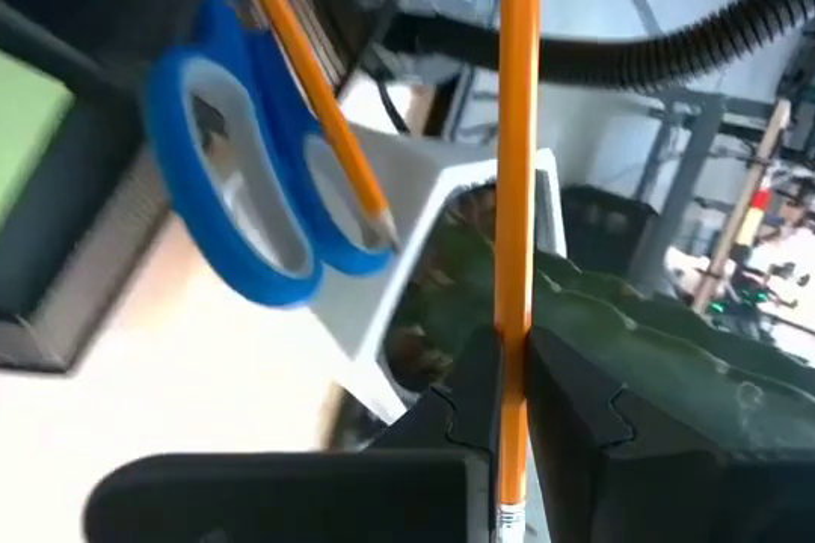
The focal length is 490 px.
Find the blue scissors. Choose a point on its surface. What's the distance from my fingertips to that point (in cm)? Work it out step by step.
Where the fingertips would meet: pixel (521, 352), depth: about 10.9 cm
Blue scissors: pixel (230, 70), depth: about 12.9 cm
Forward = object depth - fingertip depth = 12.9 - 10.9 = 2.0 cm
Right of the fingertips: about -7.5 cm
Down from the fingertips: about -7.1 cm
Total distance = sqrt(forward^2 + right^2 + down^2) = sqrt(2.0^2 + (-7.5)^2 + (-7.1)^2) = 10.5 cm
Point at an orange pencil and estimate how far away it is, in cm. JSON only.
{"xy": [314, 77], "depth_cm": 14.6}
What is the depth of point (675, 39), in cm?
19.2
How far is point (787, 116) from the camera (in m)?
2.419
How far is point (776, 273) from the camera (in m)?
3.180
